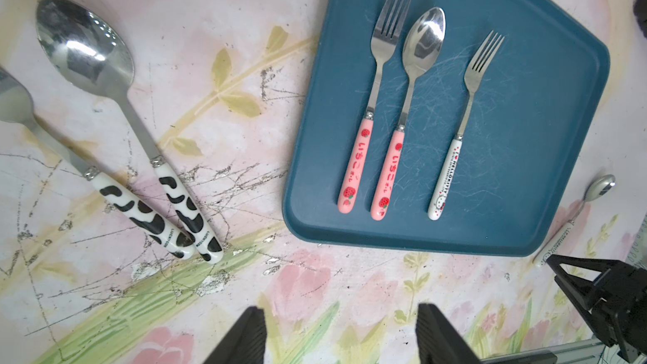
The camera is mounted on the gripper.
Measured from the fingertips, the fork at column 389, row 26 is 21.1 cm away.
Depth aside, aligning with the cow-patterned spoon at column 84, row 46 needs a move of 14.2 cm to the left and 7.2 cm up.
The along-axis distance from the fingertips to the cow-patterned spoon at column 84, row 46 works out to 10.3 cm.
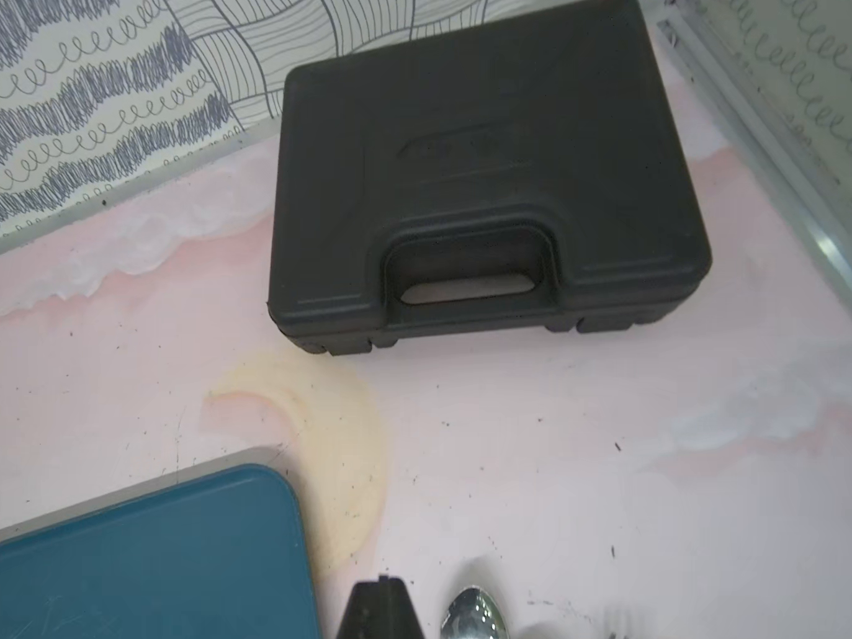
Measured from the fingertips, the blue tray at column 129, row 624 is 25.3 cm away.
